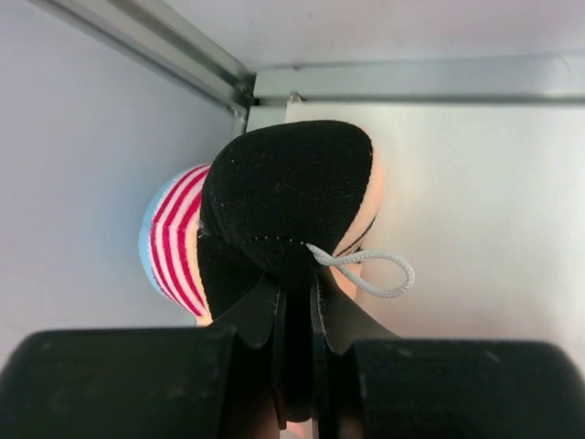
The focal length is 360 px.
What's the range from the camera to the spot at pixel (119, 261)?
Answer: 23.1 cm
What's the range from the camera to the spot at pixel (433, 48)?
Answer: 18.9 cm
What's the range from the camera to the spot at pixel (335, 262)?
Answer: 10.8 cm
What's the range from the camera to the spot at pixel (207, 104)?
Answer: 27.4 cm
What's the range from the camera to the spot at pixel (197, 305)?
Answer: 15.8 cm
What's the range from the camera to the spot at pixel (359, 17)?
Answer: 17.8 cm
